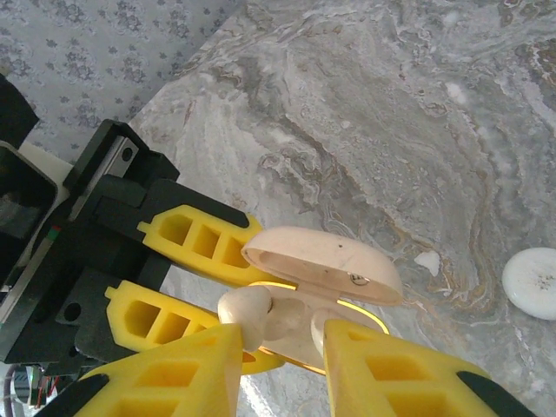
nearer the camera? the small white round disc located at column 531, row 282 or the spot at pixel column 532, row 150 small white round disc located at column 531, row 282
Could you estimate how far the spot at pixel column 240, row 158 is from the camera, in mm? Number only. 435
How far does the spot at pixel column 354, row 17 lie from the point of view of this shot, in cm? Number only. 45.6
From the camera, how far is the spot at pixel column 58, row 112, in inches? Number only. 21.8
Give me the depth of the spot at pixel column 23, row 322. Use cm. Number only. 12.2
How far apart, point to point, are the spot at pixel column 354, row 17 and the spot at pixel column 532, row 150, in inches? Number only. 11.5
